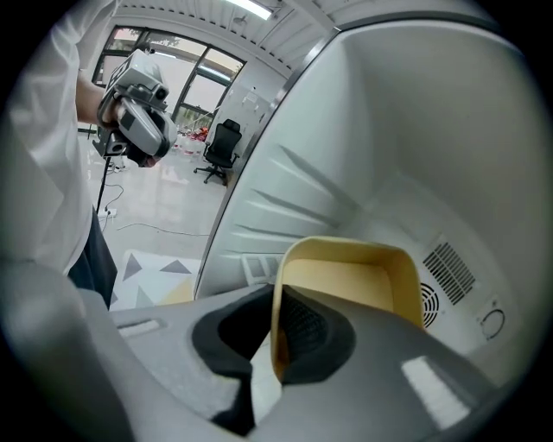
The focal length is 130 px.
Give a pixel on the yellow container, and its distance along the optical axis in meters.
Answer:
(346, 284), 0.127 meters

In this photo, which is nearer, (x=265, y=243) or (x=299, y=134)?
(x=299, y=134)

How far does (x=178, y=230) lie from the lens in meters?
1.230

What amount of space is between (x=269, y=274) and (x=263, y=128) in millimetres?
153

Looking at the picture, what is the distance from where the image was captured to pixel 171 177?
176.6 centimetres

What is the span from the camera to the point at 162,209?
4.214 ft

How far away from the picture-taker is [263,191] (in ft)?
0.358

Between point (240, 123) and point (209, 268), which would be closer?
point (209, 268)

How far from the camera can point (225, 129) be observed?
2.105 m

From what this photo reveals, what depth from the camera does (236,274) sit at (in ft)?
0.596

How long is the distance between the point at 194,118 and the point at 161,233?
9.566 ft

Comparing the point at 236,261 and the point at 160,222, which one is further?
the point at 160,222

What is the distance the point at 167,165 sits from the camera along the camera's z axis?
191.7 cm

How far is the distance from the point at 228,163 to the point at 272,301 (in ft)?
8.680

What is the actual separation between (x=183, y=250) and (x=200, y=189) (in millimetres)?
1213

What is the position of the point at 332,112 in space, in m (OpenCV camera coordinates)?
(0.042, -0.083, 0.080)

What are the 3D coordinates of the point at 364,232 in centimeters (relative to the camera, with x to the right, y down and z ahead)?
(14.8, 2.3, 19.9)

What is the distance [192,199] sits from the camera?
5.547 ft
